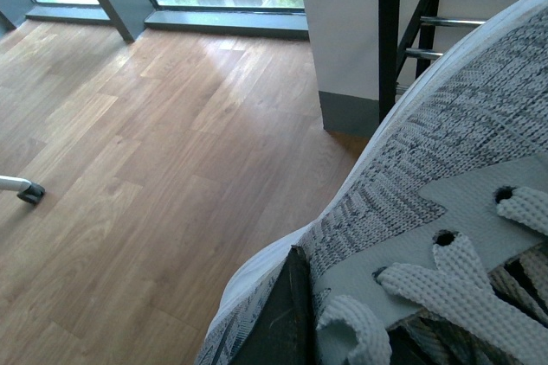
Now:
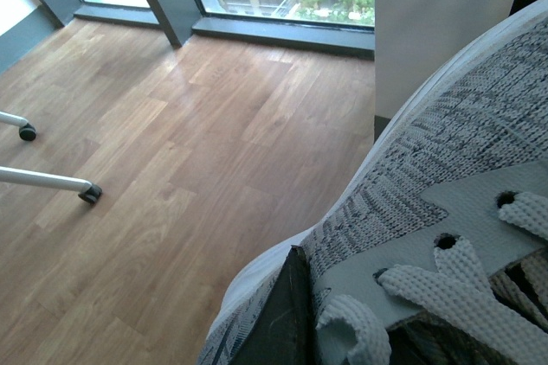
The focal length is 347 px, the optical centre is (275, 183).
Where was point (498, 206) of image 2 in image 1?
on the gripper
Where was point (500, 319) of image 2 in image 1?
on the gripper
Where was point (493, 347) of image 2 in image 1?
on the gripper
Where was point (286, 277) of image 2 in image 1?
on the gripper
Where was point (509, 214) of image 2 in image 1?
on the gripper
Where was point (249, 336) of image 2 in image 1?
on the gripper
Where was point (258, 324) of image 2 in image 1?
on the gripper
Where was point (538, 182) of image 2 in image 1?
on the gripper
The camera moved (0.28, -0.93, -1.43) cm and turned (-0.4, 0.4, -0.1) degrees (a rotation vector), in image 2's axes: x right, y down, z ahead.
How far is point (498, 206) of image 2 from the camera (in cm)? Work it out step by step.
Same point in image 1: it moves with the camera, so can't triangulate
Depth by eye: about 6.8 cm
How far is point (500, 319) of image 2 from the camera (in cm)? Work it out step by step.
Same point in image 1: it moves with the camera, so can't triangulate
Depth by eye: about 6.1 cm
